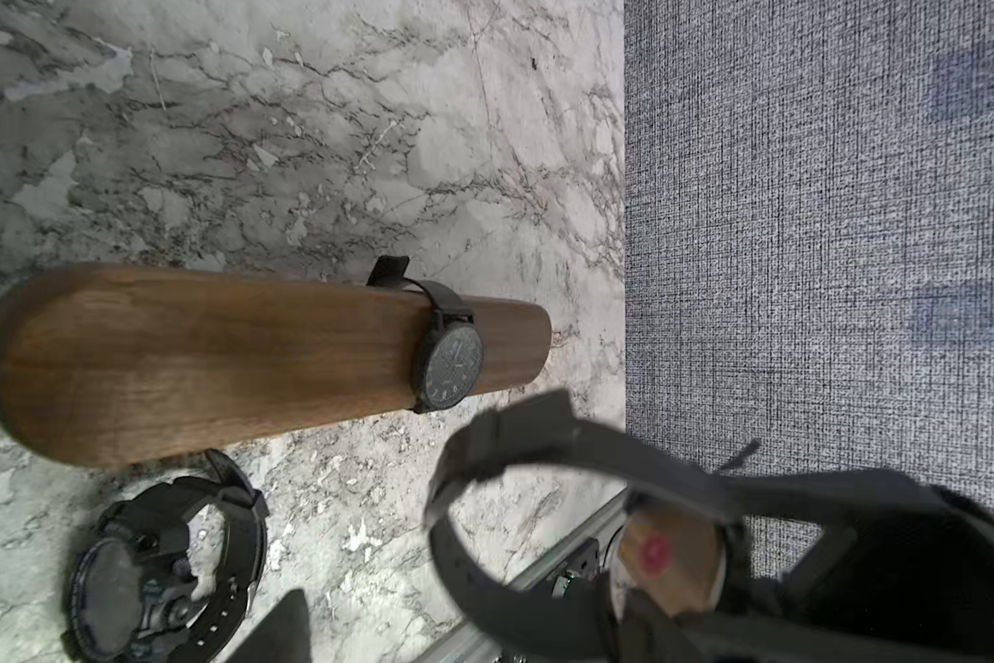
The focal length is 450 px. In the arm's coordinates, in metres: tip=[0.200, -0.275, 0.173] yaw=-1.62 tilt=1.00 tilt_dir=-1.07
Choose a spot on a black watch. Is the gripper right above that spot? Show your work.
Black watch: at (144, 637)
Going straight down, the gripper lands at: (191, 496)
Offset right in the image ~ -0.021 m
Offset up in the image ~ -0.035 m
Image right, in the arm's axes = (cos(yaw), sin(yaw)) = (cos(-1.62), sin(-1.62)) = (-0.049, -0.999)
Image up, in the arm's axes = (-sin(yaw), cos(yaw)) = (0.999, -0.049)
Move = offset right * image right + offset up * image up = -0.021 * (-0.049, -0.999) + (-0.035) * (0.999, -0.049) = (-0.034, 0.023) m
Target = tip + move = (0.200, -0.275) + (-0.034, 0.023) = (0.166, -0.252) m
Distance to move = sqrt((-0.034)**2 + 0.023**2) = 0.041 m
Lined up (within 0.02 m)? 0.041 >= 0.02, so no
